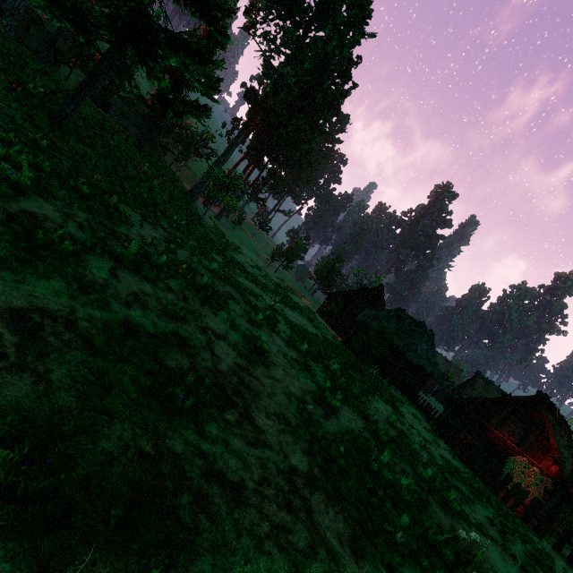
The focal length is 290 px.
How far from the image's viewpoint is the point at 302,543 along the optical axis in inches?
149

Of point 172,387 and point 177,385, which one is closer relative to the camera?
point 172,387

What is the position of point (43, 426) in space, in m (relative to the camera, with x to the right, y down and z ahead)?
(-2.21, 1.28, 2.61)

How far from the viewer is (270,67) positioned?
84.4ft

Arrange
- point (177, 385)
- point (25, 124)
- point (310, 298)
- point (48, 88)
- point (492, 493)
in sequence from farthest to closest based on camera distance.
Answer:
point (310, 298)
point (48, 88)
point (492, 493)
point (25, 124)
point (177, 385)

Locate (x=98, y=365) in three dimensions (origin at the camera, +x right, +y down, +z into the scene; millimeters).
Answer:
(-2620, 1101, 3982)

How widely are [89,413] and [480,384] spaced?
54.0 m

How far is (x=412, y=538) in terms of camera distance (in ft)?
19.1

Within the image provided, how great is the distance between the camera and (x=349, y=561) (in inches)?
164

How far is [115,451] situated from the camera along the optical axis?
298cm

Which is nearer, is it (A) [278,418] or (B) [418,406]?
(A) [278,418]

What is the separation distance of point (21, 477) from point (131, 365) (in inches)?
95.9

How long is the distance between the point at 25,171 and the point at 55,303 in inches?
205

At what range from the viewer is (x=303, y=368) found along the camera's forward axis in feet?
35.7

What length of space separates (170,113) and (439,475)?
25.4m

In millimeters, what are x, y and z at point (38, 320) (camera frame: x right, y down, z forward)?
(-3424, 464, 3963)

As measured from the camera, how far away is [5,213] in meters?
5.92

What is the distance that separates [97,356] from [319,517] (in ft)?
13.8

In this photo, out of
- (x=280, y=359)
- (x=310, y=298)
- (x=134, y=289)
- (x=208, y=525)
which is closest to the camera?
(x=208, y=525)

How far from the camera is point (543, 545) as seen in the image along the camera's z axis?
11242 mm

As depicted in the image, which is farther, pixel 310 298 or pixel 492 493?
pixel 310 298

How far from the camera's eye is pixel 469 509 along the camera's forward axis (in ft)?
32.0

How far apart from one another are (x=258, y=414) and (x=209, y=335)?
264 cm
